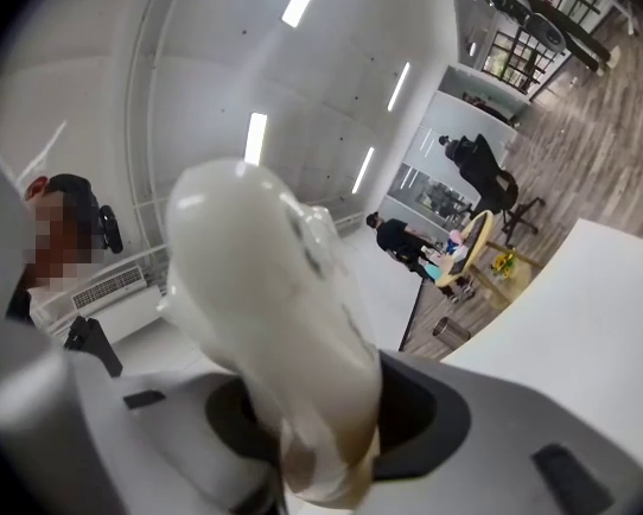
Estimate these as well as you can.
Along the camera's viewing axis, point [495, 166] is 111 centimeters out.
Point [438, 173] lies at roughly 395 centimeters from the camera.
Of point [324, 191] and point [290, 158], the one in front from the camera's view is point [290, 158].
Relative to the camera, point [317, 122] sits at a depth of 325 centimeters.
